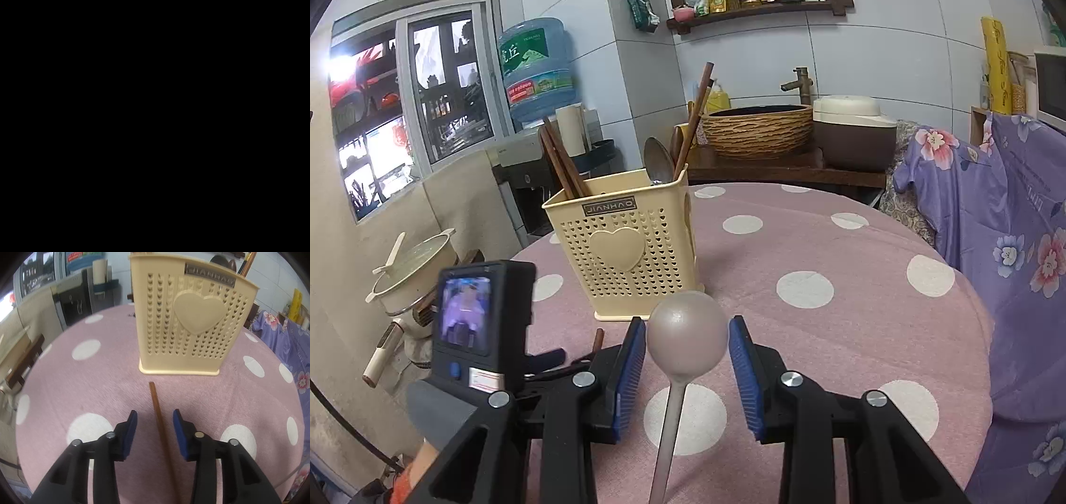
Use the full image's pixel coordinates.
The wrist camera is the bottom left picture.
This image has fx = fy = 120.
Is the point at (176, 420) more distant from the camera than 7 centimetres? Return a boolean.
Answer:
True
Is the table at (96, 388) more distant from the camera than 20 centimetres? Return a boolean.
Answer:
False
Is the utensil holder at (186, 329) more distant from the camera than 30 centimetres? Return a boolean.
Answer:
False
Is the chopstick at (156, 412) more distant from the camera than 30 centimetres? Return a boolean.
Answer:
False
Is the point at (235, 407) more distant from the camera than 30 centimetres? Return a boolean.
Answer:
False
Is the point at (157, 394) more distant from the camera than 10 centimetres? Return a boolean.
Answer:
True
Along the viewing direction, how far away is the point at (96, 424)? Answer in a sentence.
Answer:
Looking through the camera, the point at (96, 424) is about 12.6 centimetres away.
